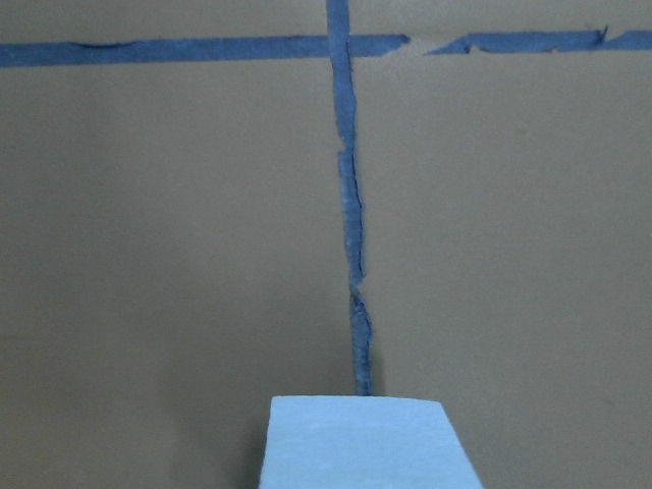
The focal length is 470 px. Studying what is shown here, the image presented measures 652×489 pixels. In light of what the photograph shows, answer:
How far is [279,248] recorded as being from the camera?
0.20m

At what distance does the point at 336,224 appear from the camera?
8.08 inches

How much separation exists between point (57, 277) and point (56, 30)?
0.10m

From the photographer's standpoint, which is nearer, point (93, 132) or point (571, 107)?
point (93, 132)

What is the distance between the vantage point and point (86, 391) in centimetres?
19.0

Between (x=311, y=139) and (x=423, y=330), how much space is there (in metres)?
0.10

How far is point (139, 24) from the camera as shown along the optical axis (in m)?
0.20

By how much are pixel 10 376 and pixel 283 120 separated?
5.98 inches

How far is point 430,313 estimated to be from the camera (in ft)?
0.68

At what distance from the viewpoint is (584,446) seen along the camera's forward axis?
8.29 inches

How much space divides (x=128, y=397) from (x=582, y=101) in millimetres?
240

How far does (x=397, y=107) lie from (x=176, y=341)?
13.9cm

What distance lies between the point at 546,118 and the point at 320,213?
115 mm

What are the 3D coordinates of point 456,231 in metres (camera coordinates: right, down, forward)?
(0.058, -0.007, 0.211)

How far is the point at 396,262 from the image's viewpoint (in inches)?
8.15

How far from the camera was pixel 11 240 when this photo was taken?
0.626 feet

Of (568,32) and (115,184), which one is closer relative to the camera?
(115,184)

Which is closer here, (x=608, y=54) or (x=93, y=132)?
(x=93, y=132)

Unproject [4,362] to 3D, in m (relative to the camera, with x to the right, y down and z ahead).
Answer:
(-0.128, 0.046, 0.187)

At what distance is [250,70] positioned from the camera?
20.6 cm

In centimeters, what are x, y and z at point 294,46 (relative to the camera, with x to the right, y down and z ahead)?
(-1.4, -8.8, 20.9)
